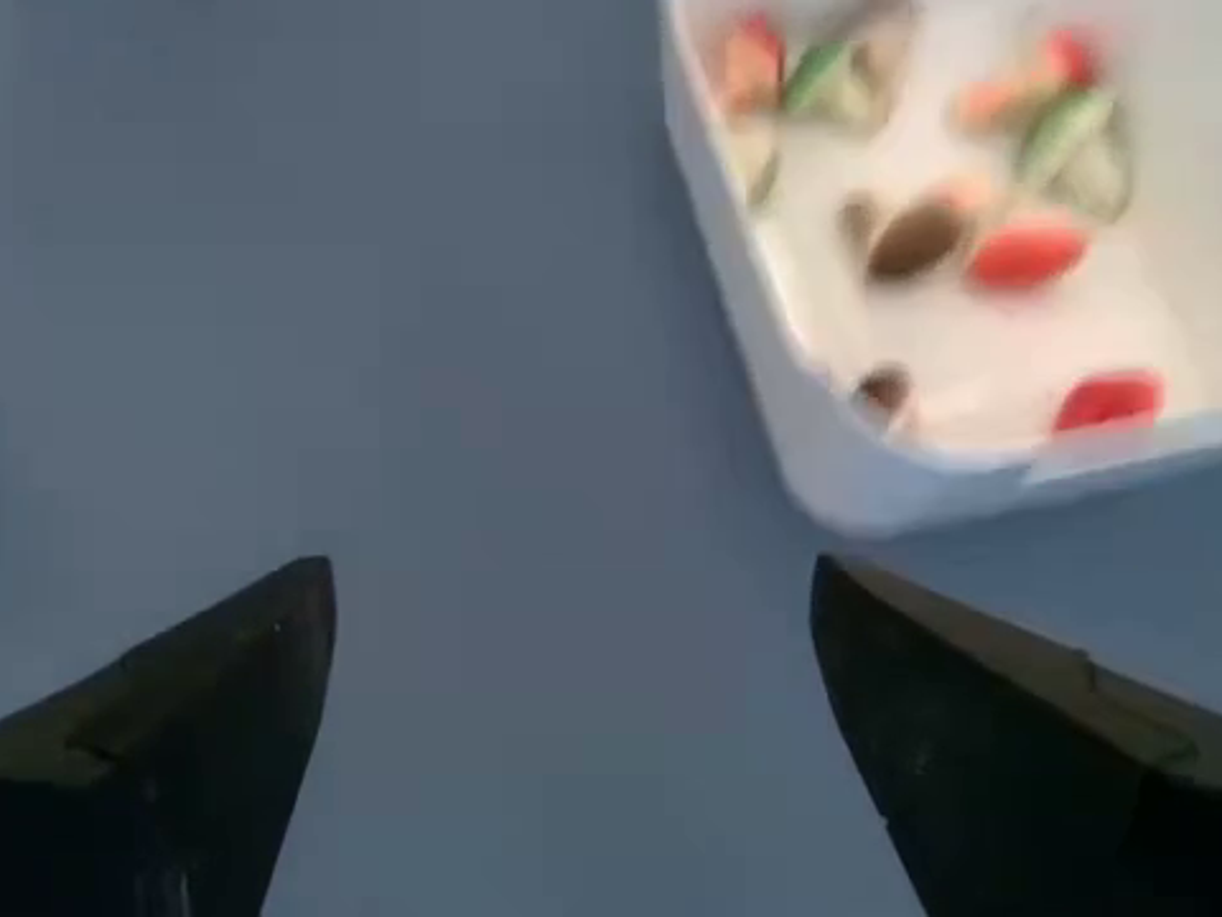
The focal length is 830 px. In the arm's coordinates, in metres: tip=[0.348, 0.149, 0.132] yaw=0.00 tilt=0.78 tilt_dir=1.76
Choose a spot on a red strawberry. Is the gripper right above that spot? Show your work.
Red strawberry: pixel (1116, 396)
Spot straight below the gripper: (625, 707)
Offset right in the image ≈ 0.135 m
Offset up in the image ≈ 0.076 m
Image right, in the arm's axes = (cos(yaw), sin(yaw)) = (cos(0.00), sin(0.00)) = (1.000, 0.000)
Image up, in the arm's axes = (-sin(yaw), cos(yaw)) = (0.000, 1.000)
Move = offset right * image right + offset up * image up = 0.135 * (1.000, 0.000) + 0.076 * (0.000, 1.000) = (0.135, 0.076) m
Goal = tip + move = (0.348, 0.149) + (0.135, 0.076) = (0.483, 0.225) m
Distance to move = sqrt(0.135^2 + 0.076^2) = 0.155 m
Lined up (within 0.02 m)? 0.155 >= 0.02, so no
